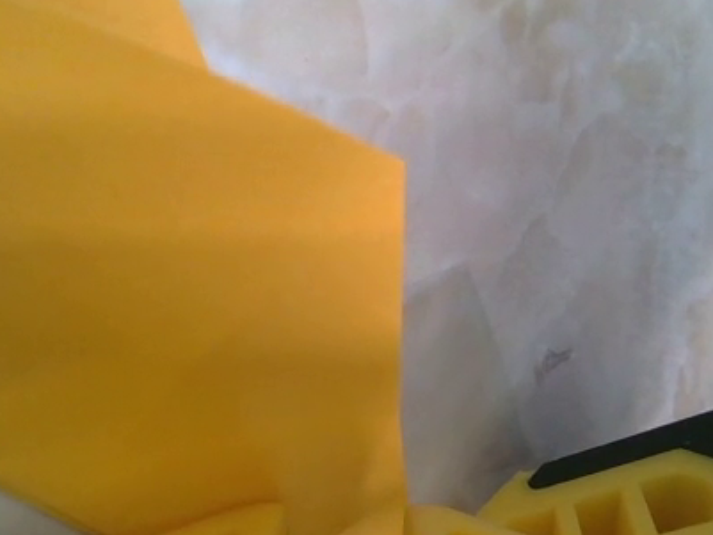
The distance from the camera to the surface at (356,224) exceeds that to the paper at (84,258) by 25 mm.
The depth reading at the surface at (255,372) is 88 mm.
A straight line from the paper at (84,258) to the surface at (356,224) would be 38 mm long.
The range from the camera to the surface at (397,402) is 106 mm.
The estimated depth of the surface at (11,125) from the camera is 67 mm.
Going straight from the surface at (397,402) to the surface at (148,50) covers 60 mm.
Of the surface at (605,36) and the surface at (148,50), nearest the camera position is the surface at (148,50).
